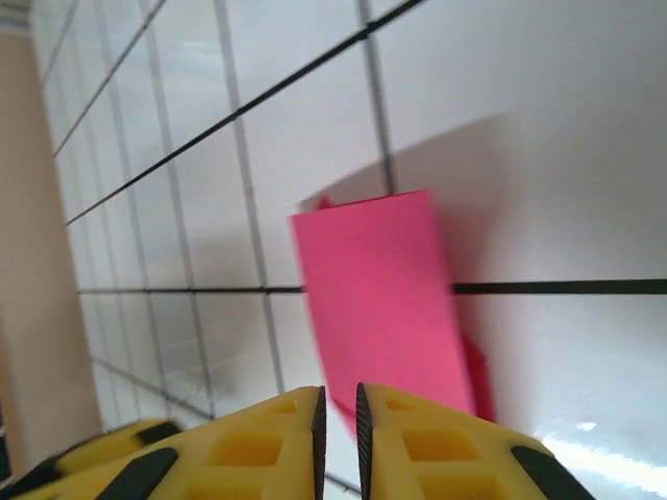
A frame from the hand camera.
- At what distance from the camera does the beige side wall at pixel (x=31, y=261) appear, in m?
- 0.604 meters
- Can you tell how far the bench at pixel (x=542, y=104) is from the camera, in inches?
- 4.5 inches
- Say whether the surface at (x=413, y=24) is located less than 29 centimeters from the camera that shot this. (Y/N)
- Y
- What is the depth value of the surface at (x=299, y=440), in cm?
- 6.5 centimeters
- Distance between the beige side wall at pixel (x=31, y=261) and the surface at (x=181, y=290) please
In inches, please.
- 17.0 inches
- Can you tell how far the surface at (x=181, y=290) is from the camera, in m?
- 0.322 meters
